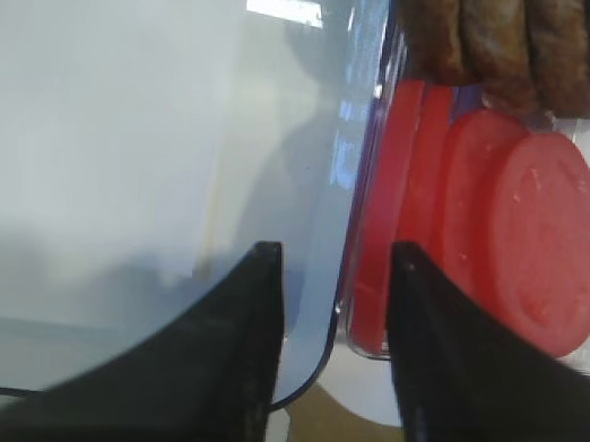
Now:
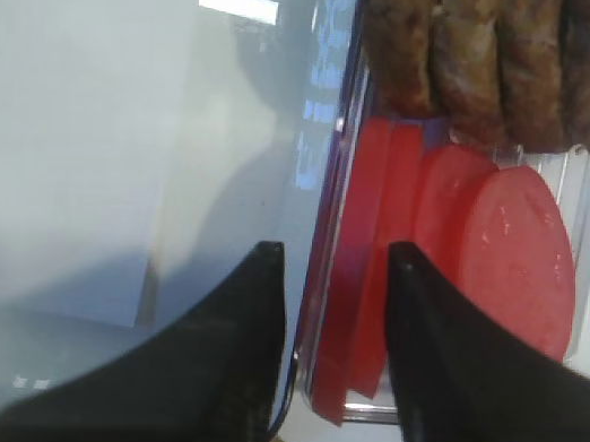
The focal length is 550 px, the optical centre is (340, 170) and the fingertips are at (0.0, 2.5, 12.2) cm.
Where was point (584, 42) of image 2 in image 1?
out of view
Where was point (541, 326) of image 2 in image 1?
[575, 286]
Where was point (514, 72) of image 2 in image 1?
[542, 35]
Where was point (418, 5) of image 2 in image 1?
out of view
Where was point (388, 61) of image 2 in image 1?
[420, 23]
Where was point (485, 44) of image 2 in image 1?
[512, 8]
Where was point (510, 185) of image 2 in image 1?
[542, 150]
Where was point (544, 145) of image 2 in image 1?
[573, 108]
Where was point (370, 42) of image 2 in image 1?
[404, 7]
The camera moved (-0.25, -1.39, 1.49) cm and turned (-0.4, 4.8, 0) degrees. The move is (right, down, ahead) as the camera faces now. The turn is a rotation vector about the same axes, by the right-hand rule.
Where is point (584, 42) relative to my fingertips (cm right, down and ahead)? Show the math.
Match in image 1: out of view, so can't triangulate
Depth ≈ 15.4 cm
Right of the camera = (x - centre x) · depth / focal length = (584 - 340) · 15.4 / 550 = 6.8 cm
Down from the camera = (y - centre y) · depth / focal length = (42 - 170) · 15.4 / 550 = -3.6 cm
Offset = (right, down, depth) - fingertips = (6.8, -3.6, 15.4) - (0.0, 2.5, 12.2) = (6.8, -6.1, 3.2) cm
Would the fingertips close on that exact spot? no
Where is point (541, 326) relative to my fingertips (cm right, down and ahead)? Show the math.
Match in image 1: (575, 286)
Lens distortion: small
Corrected for the turn = (575, 286) rotated by (0.4, -4.8, 0) degrees = (522, 278)
Disparity in y = 278 - 326 = -48 px
Pixels from centre = 278 - 170 = 108 px
Depth = (focal length · move down - pixels from centre · move ahead) / disparity = (550 · (-1.39) - 108 · 1.49) / (-48) = (-764.5 - 160.92) / (-48) = -925.42 / (-48) = 19.3 cm
Right of the camera = (x - centre x) · depth / focal length = (541 - 340) · 19.3 / 550 = 7.1 cm
Down from the camera = (y - centre y) · depth / focal length = (326 - 170) · 19.3 / 550 = 5.5 cm
Offset = (right, down, depth) - fingertips = (7.1, 5.5, 19.3) - (0.0, 2.5, 12.2) = (7.1, 3.0, 7.1) cm
Would the fingertips close on that exact spot? no
